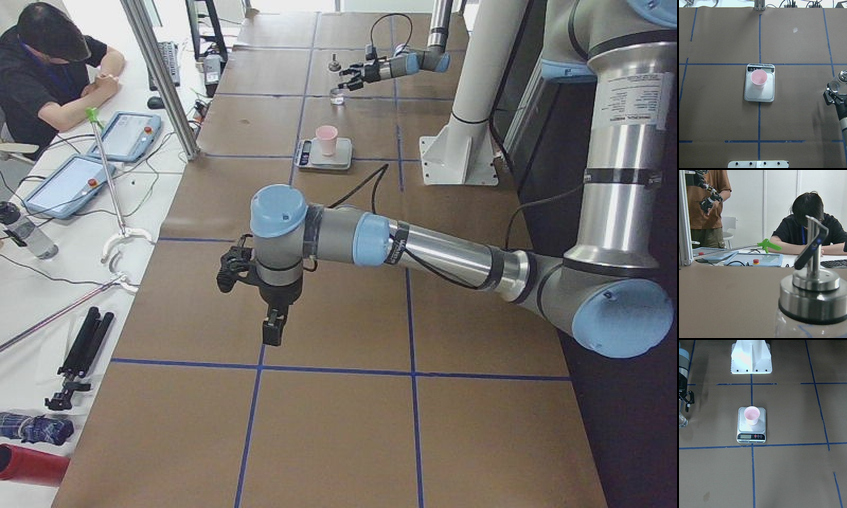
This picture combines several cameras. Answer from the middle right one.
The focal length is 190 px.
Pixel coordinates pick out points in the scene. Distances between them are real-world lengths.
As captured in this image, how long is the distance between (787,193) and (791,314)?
248.6 cm

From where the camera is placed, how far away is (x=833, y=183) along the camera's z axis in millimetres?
2380

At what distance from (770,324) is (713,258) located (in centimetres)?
77.3

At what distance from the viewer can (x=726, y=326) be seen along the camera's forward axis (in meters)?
0.36

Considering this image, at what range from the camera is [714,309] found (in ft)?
1.37

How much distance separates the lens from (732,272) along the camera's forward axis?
64.5cm

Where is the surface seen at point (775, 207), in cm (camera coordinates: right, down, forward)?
(16.3, -60.8, 250.3)

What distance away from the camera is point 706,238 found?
176.1 cm

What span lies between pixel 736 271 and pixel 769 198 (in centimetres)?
199.2

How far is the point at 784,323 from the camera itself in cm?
12.4

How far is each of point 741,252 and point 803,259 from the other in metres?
1.15

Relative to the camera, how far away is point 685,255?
68.2 centimetres

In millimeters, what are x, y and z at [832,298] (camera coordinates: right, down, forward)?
(42, 27, 111)

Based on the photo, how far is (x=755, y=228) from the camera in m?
2.58

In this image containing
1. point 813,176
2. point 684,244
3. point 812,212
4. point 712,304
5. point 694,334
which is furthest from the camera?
point 813,176

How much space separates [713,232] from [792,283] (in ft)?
5.63

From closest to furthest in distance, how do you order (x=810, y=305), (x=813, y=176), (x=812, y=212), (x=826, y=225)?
(x=810, y=305), (x=812, y=212), (x=826, y=225), (x=813, y=176)

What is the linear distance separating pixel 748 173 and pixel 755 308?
2.30 metres

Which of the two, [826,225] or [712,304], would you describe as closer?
[712,304]

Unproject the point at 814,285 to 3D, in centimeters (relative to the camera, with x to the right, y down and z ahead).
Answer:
(3.2, 2.0, 11.8)

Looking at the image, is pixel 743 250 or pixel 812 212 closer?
pixel 812 212

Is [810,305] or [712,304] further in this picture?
[712,304]

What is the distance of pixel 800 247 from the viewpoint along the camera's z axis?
123.9cm
